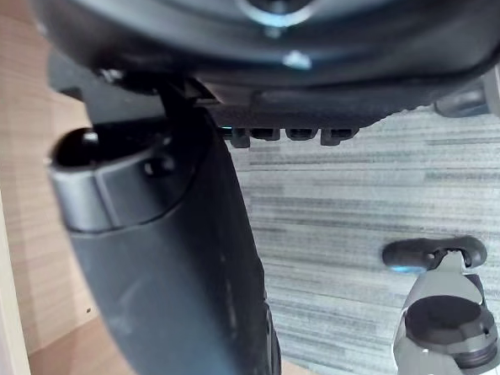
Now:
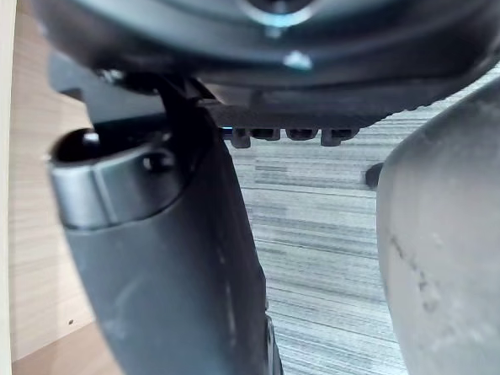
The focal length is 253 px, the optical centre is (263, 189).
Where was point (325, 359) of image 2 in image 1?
[331, 327]
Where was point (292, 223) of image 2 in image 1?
[290, 201]
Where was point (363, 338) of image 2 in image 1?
[366, 305]
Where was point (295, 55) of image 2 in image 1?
on the gripper
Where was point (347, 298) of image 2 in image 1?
[348, 269]
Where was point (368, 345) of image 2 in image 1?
[371, 312]
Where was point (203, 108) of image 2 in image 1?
on the gripper
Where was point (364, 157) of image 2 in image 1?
hidden
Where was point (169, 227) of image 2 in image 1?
on the gripper
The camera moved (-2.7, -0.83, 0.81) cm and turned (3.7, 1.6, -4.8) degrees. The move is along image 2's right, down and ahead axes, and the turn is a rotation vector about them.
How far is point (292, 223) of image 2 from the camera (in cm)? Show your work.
Same point in image 1: (290, 201)
Lens distortion: small
Corrected for the turn = (290, 201) rotated by (-3.7, -1.6, 4.8) degrees = (281, 219)
Parallax in x = 281 - 292 = -11 px
Pixels from centre = 281 - 263 = 18 px
Depth = (focal length · move right - pixels from centre · move ahead) / parallax = (253 · (-2.7) - 18 · 0.81) / (-11) = (-683.1 - 14.58) / (-11) = -697.68 / (-11) = 63.4 cm
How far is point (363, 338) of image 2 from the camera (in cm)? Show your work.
Same point in image 1: (366, 305)
Lens distortion: small
Corrected for the turn = (366, 305) rotated by (-3.7, -1.6, 4.8) degrees = (350, 332)
Parallax in x = 350 - 363 = -13 px
Pixels from centre = 350 - 263 = 87 px
Depth = (focal length · move right - pixels from centre · move ahead) / parallax = (253 · (-2.7) - 87 · 0.81) / (-13) = (-683.1 - 70.47) / (-13) = -753.57 / (-13) = 58.0 cm
